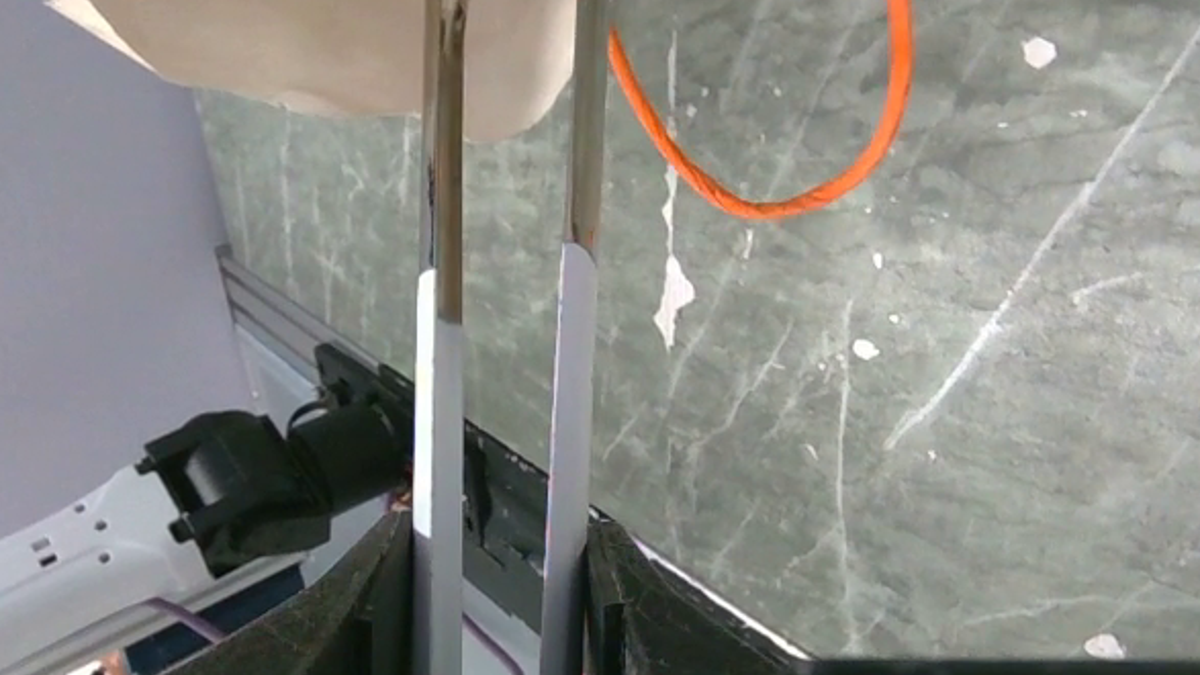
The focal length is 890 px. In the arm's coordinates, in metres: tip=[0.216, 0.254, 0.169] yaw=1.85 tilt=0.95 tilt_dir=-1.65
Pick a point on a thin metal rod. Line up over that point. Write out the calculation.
Thin metal rod: at (573, 586)
Going straight down, the gripper lands at: (1012, 290)
Offset right in the picture ≈ 0.023 m (measured parallel to the ground, though from here the point appears left of the landing spot)
Offset up in the picture ≈ 0.008 m (measured parallel to the ground, though from here the point appears below the landing spot)
Picture right, in the arm's axes = (cos(yaw), sin(yaw)) = (cos(1.85), sin(1.85)) = (-0.276, 0.961)
Picture up, in the arm's axes = (-sin(yaw), cos(yaw)) = (-0.961, -0.276)
Move = offset right · picture right + offset up · picture up = 0.023 · (-0.276, 0.961) + 0.008 · (-0.961, -0.276) = (-0.014, 0.020) m
New position = tip + move = (0.216, 0.254) + (-0.014, 0.020) = (0.202, 0.274) m
Length of the move = √((-0.014)² + 0.020²) = 0.024 m
Lined up before moving (within 0.02 m)? 0.024 ≥ 0.02, so no
